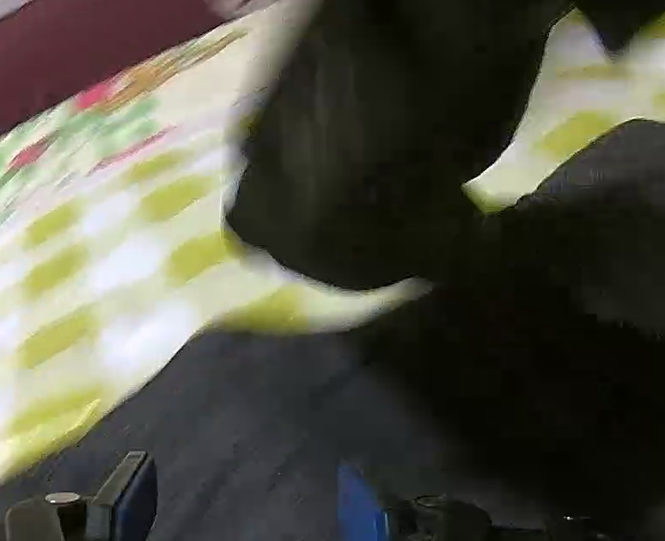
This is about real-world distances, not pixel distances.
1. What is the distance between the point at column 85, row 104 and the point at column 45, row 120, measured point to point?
3.9 in
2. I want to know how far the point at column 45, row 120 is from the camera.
41.9 in
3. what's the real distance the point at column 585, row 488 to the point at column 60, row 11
85.5 in
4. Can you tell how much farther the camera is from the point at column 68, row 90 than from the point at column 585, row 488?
70.3 in
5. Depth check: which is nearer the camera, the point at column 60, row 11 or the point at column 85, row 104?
the point at column 85, row 104
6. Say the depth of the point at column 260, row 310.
12.4 in
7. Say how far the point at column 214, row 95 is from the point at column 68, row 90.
58.0 in
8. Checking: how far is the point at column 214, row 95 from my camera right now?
28.7 in
